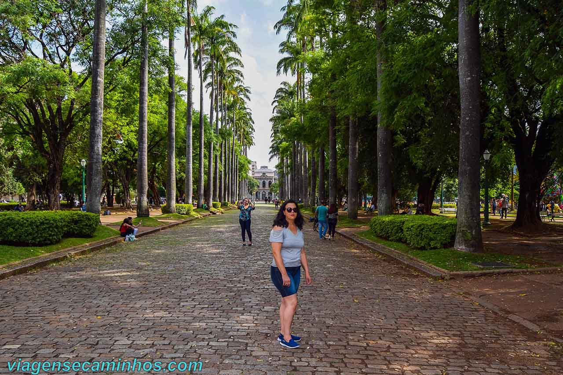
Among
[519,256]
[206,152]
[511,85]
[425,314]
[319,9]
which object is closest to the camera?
[425,314]

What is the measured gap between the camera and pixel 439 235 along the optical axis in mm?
10930

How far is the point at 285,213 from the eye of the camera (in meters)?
4.41

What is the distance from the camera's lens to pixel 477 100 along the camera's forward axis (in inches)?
405

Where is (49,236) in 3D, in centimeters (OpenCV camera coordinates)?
(-665, 140, 1134)

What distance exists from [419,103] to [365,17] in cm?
726

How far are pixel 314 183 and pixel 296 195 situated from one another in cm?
1742

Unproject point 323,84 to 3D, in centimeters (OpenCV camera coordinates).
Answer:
(245, -597, 2292)

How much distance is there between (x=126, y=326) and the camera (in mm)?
4965

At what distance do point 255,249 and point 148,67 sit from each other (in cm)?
1443

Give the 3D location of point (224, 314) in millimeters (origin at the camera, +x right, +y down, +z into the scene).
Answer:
(-803, 1785, 5590)

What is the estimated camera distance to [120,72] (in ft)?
67.3

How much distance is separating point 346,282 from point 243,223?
651 cm

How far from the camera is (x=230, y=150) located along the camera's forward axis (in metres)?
63.3

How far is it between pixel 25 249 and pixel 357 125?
62.4 feet

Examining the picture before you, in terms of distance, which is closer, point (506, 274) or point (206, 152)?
point (506, 274)

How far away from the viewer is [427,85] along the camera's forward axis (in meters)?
14.5

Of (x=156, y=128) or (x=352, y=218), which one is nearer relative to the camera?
(x=352, y=218)

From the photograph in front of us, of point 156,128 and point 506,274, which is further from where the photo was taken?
point 156,128

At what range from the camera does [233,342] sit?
448 centimetres

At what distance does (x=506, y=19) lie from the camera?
10.3m

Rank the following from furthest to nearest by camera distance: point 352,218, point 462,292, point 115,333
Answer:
1. point 352,218
2. point 462,292
3. point 115,333

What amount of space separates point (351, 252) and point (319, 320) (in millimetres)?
7626
